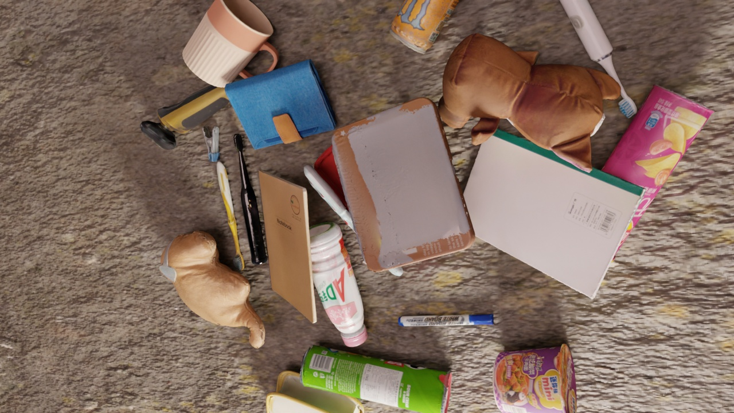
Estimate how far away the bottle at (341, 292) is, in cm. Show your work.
Edges: (318, 224), (354, 347)
Real span: about 19.8 cm
Span in pixels = sqrt((354 - 318)^2 + (347 - 224)^2) = 128 px
Focal length: about 530 px
Depth = focal length * real span / span in pixels = 530 * 19.8 / 128 = 82.0 cm
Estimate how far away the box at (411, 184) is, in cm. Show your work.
Edges: (378, 113), (423, 260)
Real span: about 18.5 cm
Span in pixels = sqrt((423 - 378)^2 + (260 - 113)^2) = 154 px
Depth = focal length * real span / span in pixels = 530 * 18.5 / 154 = 63.7 cm
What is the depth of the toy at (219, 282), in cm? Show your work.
Edges: (173, 239), (261, 347)
Real span: about 23.2 cm
Span in pixels = sqrt((261 - 173)^2 + (347 - 239)^2) = 139 px
Depth = focal length * real span / span in pixels = 530 * 23.2 / 139 = 88.5 cm
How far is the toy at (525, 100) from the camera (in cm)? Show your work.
Edges: (444, 71), (602, 120)
Real span: about 19.6 cm
Span in pixels = sqrt((602 - 444)^2 + (120 - 71)^2) = 165 px
Depth = focal length * real span / span in pixels = 530 * 19.6 / 165 = 63.0 cm
